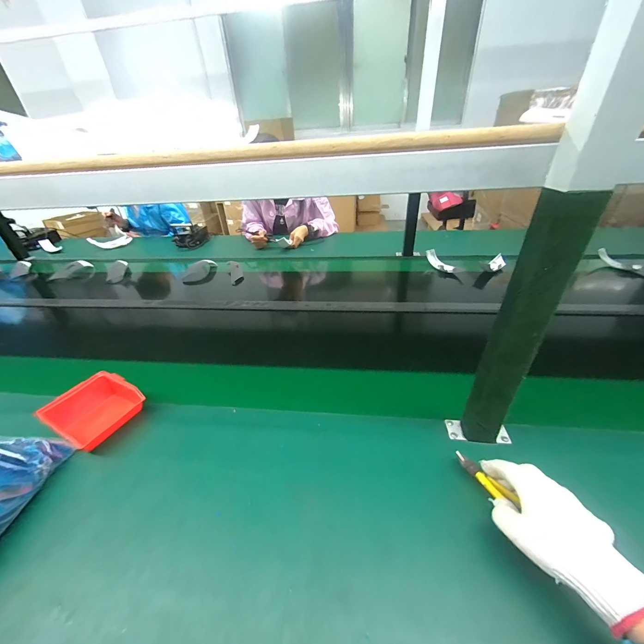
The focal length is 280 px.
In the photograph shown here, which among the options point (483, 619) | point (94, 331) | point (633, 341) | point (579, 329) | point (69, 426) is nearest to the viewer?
point (483, 619)

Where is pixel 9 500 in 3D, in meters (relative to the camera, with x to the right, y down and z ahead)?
(-0.456, 0.260, 0.404)

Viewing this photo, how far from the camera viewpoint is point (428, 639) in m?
0.293

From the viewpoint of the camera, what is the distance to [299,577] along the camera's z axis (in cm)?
35.1

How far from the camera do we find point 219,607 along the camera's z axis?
0.330m

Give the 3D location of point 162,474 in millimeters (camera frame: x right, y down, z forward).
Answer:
(-266, 256, 464)

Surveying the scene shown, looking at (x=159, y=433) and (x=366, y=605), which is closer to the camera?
(x=366, y=605)

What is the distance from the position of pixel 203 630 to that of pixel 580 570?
410 millimetres

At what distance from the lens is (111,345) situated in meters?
1.817

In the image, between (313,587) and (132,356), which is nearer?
(313,587)

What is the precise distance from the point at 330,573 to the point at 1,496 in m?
0.479

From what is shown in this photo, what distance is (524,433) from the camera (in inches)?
19.46

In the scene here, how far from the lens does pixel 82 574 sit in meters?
0.354

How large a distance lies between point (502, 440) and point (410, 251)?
0.926 m

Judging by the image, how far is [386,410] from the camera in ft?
2.094

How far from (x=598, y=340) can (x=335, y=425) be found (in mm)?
1708

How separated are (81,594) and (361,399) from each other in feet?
1.713

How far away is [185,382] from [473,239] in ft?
5.062

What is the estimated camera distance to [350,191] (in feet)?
1.058

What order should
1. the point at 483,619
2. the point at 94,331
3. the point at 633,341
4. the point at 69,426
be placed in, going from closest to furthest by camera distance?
the point at 483,619 → the point at 69,426 → the point at 633,341 → the point at 94,331

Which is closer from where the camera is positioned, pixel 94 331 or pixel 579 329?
pixel 579 329

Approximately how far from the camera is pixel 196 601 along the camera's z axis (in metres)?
0.335

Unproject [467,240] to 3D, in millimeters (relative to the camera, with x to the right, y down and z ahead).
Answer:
(787, -439, 1499)
